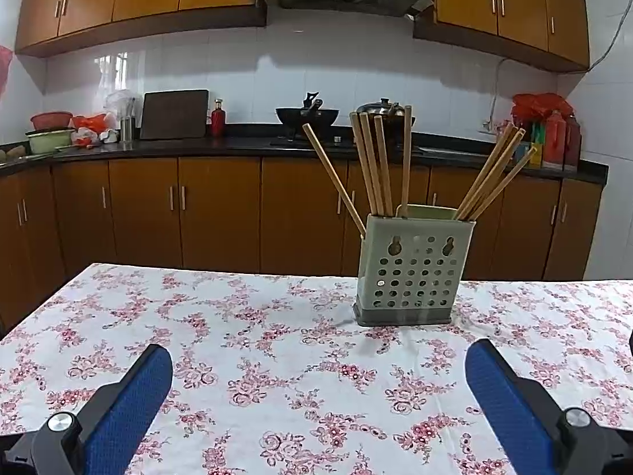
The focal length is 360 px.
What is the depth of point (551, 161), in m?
1.729
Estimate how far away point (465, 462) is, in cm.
22.7
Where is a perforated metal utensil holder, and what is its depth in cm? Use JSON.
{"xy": [411, 262], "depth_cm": 40.8}
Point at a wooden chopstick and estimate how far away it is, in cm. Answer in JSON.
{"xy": [389, 208], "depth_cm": 38.0}
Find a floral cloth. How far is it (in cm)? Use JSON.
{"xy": [315, 454], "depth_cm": 24.1}
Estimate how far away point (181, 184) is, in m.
1.485
